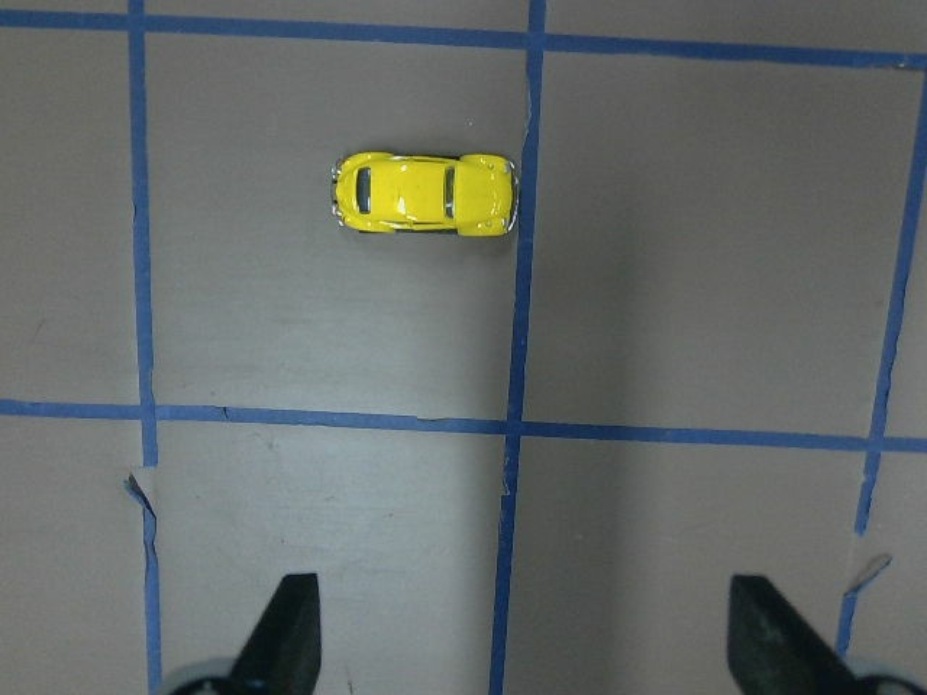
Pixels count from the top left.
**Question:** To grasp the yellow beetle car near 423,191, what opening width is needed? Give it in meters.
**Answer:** approximately 0.042 m

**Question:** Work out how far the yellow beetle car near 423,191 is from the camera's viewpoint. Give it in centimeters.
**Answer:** approximately 38.6 cm

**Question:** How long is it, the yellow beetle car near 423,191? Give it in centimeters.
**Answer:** approximately 11.0 cm

